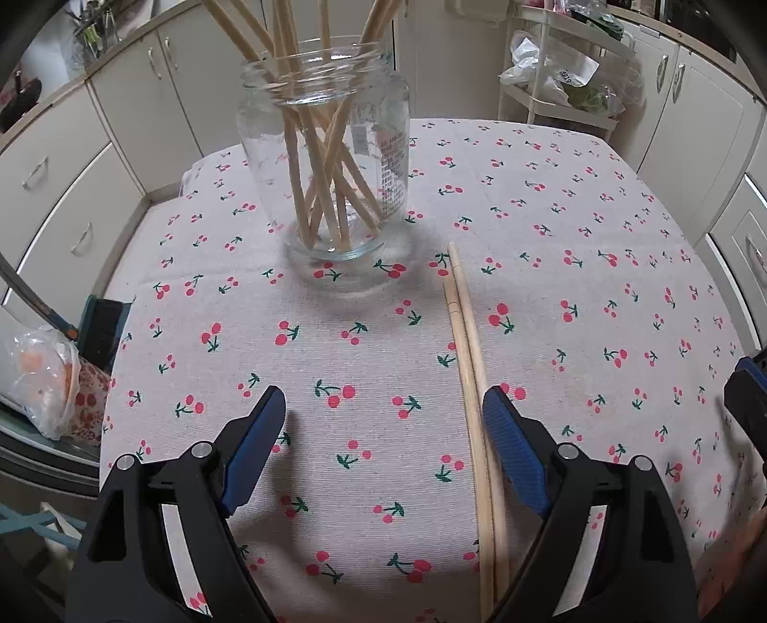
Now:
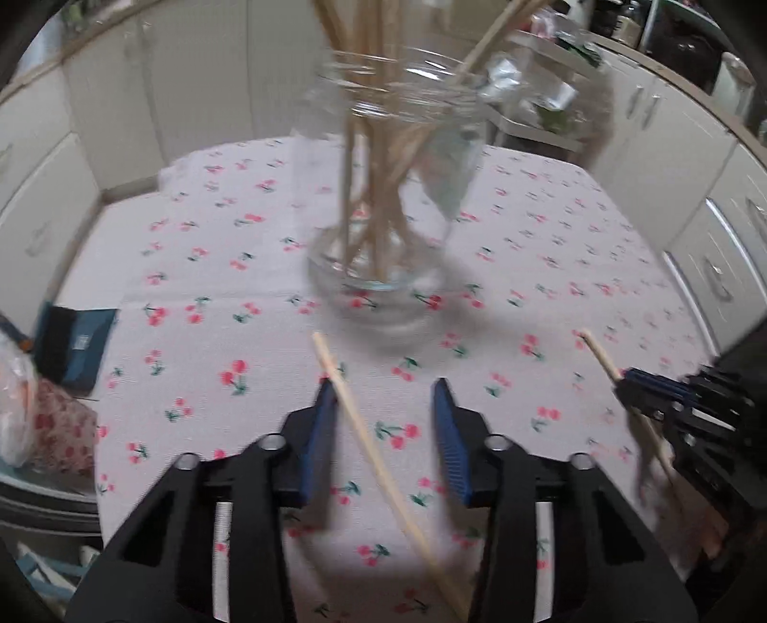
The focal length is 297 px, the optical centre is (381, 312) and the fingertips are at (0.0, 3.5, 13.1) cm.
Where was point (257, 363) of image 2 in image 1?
[230, 324]
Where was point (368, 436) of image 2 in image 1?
[306, 395]
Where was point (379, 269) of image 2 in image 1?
[336, 240]
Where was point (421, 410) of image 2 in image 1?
[360, 372]
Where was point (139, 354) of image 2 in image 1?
[146, 322]
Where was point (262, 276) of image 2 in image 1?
[246, 255]
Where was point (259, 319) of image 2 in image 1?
[237, 290]
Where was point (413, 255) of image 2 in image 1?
[382, 228]
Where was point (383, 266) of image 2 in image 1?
[339, 238]
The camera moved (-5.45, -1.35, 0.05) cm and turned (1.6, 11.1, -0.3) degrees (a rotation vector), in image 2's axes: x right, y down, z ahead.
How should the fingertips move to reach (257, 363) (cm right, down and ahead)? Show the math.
In image 1: (230, 324)
Lens distortion: too large to triangulate
Estimated depth ≈ 13.3 cm
Right of the camera ≈ -6.0 cm
Down from the camera ≈ 2.5 cm
From the fingertips = (right, down, depth) − fingertips = (-6.0, 2.5, 13.3) − (0.0, 3.5, 13.1) = (-6.0, -1.0, 0.2) cm
Would closing now pinch that exact spot? no
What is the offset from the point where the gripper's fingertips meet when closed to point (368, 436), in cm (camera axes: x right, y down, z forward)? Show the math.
In image 1: (306, 395)
Lens distortion: small
Corrected for the turn = (306, 395) rotated by (-1.6, -11.1, 0.3) degrees = (239, 410)
Parallax in x = 239 − 368 = -129 px
Pixels from centre = 239 − 381 = -142 px
Depth = (focal length × move right − pixels from centre × move ahead) ÷ parallax = (297 × (-5.45) − (-142) × 0.05) ÷ (-129) = (-1618.65 − (-7.1)) ÷ (-129) = -1611.55 ÷ (-129) = 12.5 cm
Right of the camera ≈ -0.6 cm
Down from the camera ≈ 5.6 cm
From the fingertips = (right, down, depth) − fingertips = (-0.6, 5.6, 12.5) − (0.0, 3.5, 13.1) = (-0.6, 2.1, -0.6) cm
Would closing now pinch that exact spot? no
